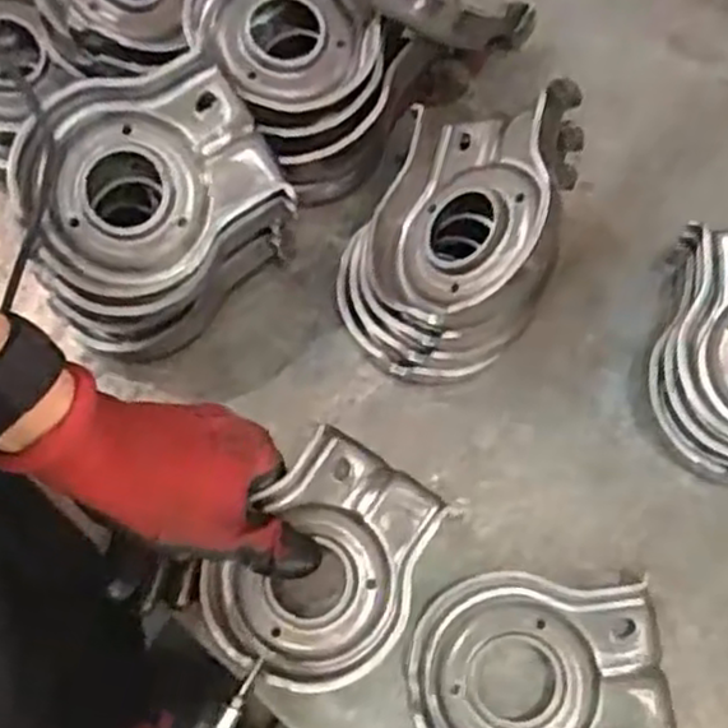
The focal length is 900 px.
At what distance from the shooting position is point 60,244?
0.46 metres

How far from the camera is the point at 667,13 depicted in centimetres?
61.9

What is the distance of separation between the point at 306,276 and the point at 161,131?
117mm

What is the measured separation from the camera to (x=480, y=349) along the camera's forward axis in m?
0.46

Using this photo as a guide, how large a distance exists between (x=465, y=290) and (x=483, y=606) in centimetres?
15.9

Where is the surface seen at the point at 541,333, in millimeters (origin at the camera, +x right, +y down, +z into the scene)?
(103, -17, 522)

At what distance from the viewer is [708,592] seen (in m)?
0.45

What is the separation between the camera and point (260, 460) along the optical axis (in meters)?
0.42

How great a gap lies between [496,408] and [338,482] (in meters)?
0.10

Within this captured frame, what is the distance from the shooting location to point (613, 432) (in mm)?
488

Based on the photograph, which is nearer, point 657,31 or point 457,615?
point 457,615

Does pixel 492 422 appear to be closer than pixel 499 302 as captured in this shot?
No

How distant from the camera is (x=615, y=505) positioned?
1.546 ft

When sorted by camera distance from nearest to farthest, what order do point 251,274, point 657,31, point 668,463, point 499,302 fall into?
point 499,302 → point 668,463 → point 251,274 → point 657,31

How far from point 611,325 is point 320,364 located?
0.17m

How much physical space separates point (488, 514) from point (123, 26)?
34.4cm

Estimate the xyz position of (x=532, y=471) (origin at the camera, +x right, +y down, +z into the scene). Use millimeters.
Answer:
(92, 59, 484)

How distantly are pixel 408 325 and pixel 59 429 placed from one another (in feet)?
0.60

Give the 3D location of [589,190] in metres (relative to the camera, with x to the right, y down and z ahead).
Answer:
(0.136, -0.104, 0.549)

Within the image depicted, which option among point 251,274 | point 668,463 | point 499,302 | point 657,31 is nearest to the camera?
point 499,302

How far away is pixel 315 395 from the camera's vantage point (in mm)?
498

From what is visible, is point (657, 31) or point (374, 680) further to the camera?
point (657, 31)

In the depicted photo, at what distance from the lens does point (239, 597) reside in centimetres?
44.7
